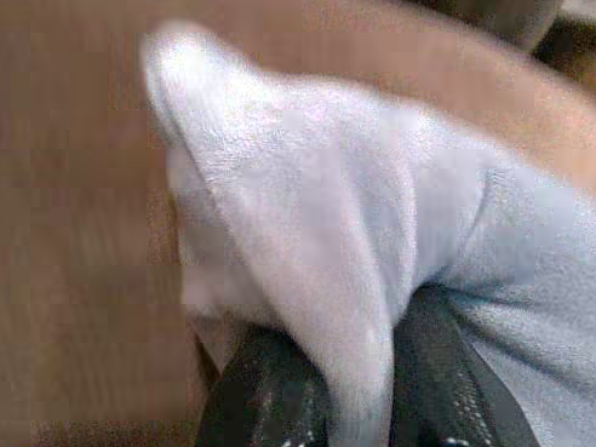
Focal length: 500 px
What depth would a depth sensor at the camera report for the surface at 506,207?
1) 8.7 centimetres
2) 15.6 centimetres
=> 1
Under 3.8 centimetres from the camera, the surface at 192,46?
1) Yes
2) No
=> 2
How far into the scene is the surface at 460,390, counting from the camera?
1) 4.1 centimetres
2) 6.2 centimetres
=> 2
